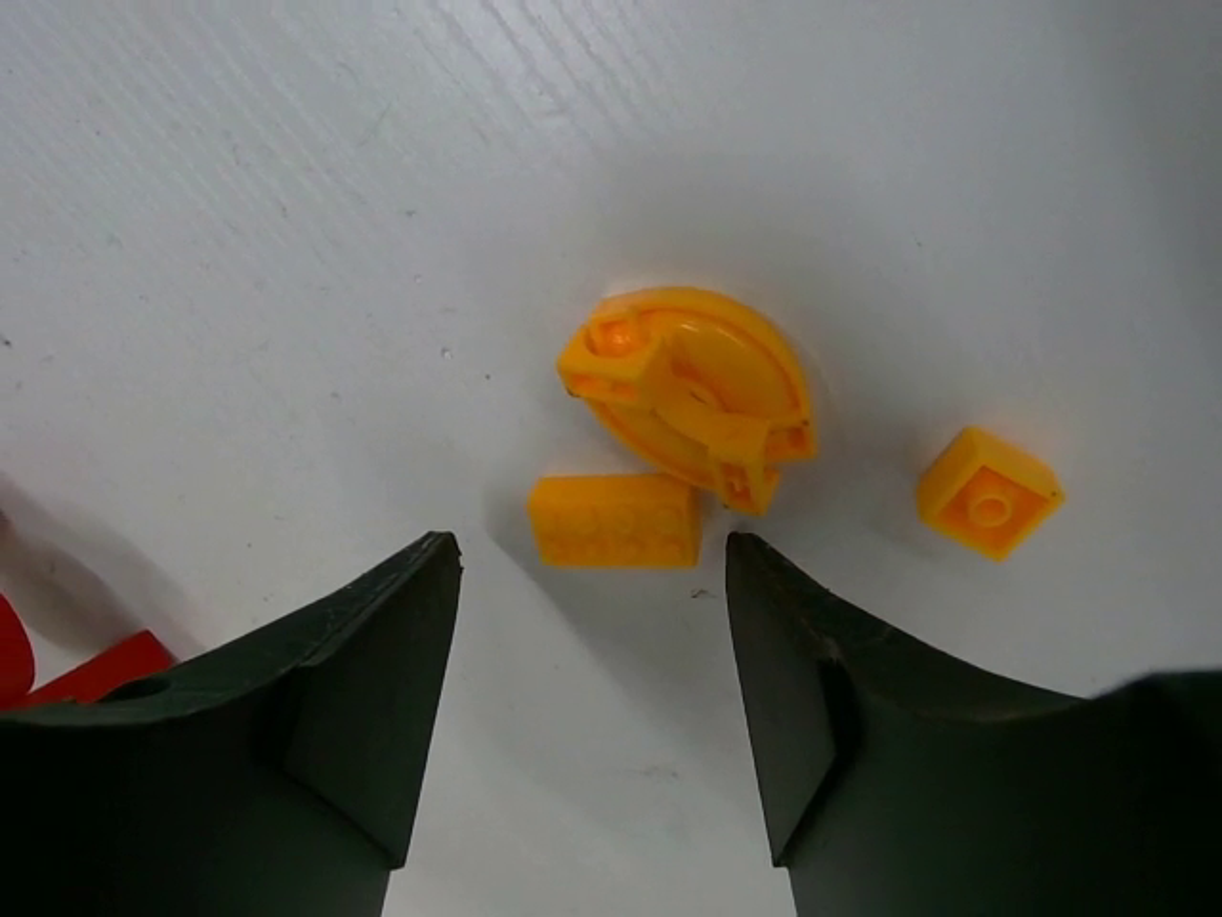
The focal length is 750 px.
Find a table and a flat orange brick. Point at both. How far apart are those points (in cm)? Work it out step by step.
Table: at (287, 191), depth: about 13.1 cm
Flat orange brick: at (611, 520), depth: about 14.3 cm
Offset in the image plane: about 8.2 cm
Depth offset = 14.3 - 13.1 = 1.2 cm
Distance = sqrt(offset in the image plane^2 + depth offset^2) = sqrt(8.2^2 + 1.2^2) = 8.3 cm
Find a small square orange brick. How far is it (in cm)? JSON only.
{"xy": [988, 491], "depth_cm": 12.0}
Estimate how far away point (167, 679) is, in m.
0.080
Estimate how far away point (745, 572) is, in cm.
12.7
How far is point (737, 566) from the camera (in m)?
0.133
